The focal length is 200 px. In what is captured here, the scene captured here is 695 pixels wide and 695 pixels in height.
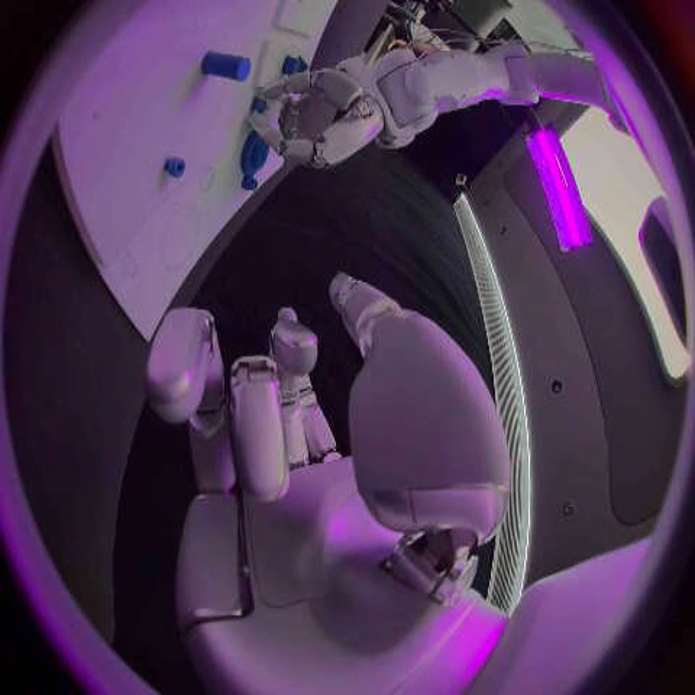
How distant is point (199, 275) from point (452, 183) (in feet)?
9.887

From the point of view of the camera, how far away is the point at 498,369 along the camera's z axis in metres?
1.521

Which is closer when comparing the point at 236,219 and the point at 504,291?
the point at 236,219

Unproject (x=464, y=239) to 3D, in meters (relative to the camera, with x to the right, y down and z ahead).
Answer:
(1.565, -1.109, 2.079)

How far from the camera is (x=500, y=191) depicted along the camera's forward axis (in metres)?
1.595

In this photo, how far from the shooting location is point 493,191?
1.691m

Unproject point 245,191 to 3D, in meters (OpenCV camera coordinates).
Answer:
(-0.163, -0.209, 0.264)

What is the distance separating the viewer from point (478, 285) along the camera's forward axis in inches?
73.00

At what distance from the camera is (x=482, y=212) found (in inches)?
72.07

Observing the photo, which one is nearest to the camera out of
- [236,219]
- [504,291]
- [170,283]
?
[170,283]

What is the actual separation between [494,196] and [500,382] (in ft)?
5.911

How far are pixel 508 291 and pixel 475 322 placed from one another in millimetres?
461

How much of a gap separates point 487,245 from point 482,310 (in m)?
0.639

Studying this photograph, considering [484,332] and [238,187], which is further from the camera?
[484,332]

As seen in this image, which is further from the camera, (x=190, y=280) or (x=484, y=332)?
(x=484, y=332)

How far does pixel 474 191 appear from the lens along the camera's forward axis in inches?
77.20

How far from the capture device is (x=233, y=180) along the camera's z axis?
21.5 cm

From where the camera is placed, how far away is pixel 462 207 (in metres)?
2.121

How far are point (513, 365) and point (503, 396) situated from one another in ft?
0.807

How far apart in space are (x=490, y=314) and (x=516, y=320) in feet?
1.037

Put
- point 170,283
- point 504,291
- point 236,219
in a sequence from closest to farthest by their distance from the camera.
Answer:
1. point 170,283
2. point 236,219
3. point 504,291

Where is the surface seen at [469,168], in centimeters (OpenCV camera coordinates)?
(169.9, -190.8, 184.8)

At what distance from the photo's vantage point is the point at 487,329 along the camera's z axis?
5.597ft
